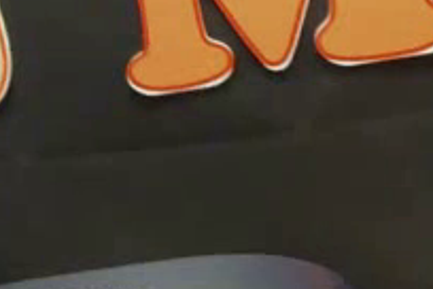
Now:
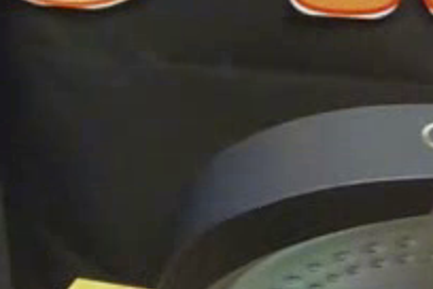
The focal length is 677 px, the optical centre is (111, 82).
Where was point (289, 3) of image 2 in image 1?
[131, 88]
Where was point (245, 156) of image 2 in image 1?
out of view
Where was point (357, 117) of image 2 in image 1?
out of view
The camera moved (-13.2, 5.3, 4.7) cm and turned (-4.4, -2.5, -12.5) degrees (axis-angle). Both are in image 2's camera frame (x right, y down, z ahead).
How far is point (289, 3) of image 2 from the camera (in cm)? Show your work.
In image 1: (131, 88)
Lens distortion: too large to triangulate
Estimated depth ≈ 71.7 cm
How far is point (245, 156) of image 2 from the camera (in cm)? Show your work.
In image 1: out of view, so can't triangulate
Estimated depth ≈ 23.9 cm
